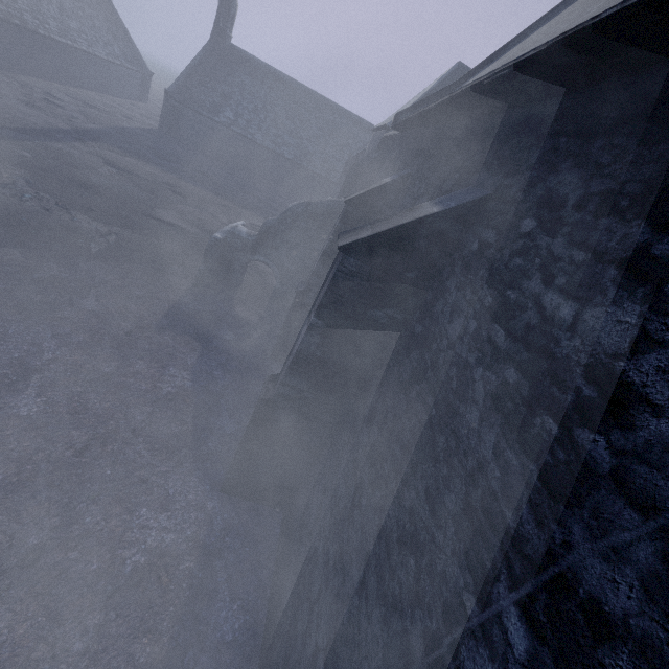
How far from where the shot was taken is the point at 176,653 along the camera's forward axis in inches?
159

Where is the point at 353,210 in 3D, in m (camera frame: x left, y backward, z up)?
(-0.44, -7.59, 2.81)

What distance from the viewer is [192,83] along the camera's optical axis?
29969 millimetres

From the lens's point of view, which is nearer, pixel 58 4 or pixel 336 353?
pixel 336 353

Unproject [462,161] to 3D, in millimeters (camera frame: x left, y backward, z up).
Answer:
(-1744, -4555, 2356)

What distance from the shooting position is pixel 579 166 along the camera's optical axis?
2346 mm

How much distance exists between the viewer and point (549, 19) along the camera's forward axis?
934 centimetres

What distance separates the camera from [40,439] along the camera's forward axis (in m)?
5.29

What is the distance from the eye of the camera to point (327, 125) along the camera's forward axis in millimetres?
33500

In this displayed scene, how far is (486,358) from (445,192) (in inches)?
123

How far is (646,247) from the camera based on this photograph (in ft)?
5.46

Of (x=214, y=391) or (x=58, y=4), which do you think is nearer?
(x=214, y=391)

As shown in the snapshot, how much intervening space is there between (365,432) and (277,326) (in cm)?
779

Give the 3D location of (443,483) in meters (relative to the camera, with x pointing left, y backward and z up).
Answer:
(-0.77, -2.37, -1.05)

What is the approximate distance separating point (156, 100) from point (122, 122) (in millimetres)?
26492

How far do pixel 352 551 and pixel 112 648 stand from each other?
3216 mm

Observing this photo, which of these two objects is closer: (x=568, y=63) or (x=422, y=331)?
(x=568, y=63)

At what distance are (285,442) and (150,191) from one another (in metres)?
16.4

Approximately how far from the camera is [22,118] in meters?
16.8

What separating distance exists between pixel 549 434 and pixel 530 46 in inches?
338

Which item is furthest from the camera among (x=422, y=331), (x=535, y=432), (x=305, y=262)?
(x=305, y=262)

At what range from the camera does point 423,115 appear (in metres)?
6.49

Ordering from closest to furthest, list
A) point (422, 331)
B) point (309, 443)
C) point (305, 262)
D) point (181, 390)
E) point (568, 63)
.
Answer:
point (568, 63) → point (422, 331) → point (309, 443) → point (181, 390) → point (305, 262)
